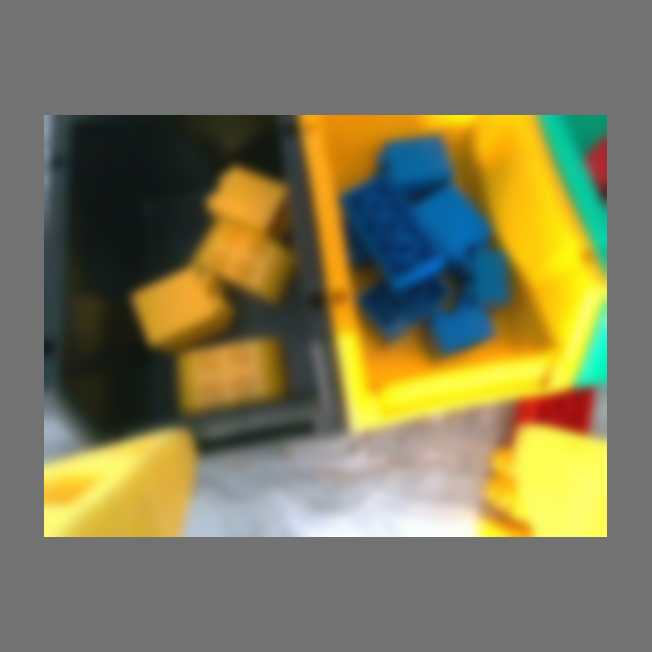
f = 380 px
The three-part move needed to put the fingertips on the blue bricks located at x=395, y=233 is 0.9 in right, 0.7 in up and 5.3 in forward.
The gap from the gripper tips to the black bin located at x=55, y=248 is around 6.3 in.
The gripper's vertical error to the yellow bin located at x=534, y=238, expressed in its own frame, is 0.8 in up.
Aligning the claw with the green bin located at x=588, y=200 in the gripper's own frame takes 4.4 in right and 1.6 in up.
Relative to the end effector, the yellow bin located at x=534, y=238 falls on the right.
